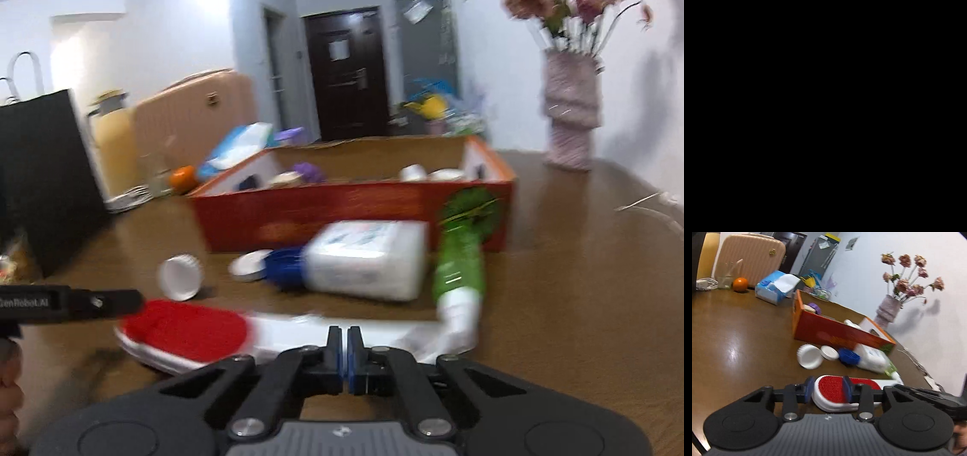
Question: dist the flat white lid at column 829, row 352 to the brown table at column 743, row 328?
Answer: Close to 19.7 centimetres.

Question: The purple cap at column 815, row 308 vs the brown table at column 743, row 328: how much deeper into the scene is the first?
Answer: Roughly 19.3 centimetres.

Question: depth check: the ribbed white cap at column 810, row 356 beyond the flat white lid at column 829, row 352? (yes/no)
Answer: No

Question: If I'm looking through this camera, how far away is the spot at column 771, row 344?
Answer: 23.0 centimetres from the camera.

